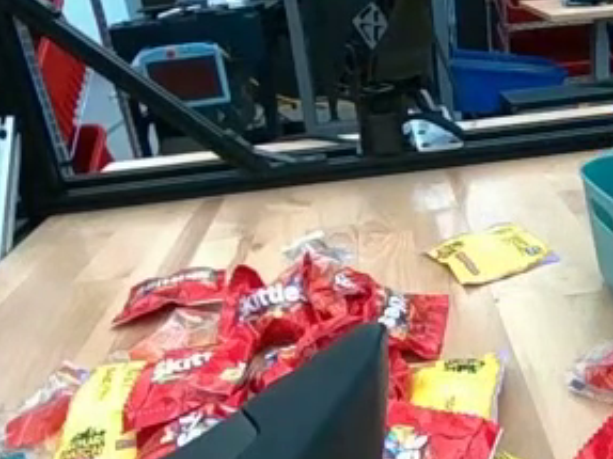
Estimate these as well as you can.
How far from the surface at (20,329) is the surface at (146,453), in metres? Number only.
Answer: 0.234
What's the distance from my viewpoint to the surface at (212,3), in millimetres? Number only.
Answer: 2663
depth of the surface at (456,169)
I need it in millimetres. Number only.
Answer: 733
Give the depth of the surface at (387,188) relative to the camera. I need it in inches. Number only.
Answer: 28.0
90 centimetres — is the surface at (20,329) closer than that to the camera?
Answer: Yes.
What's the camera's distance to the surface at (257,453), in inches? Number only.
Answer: 2.6
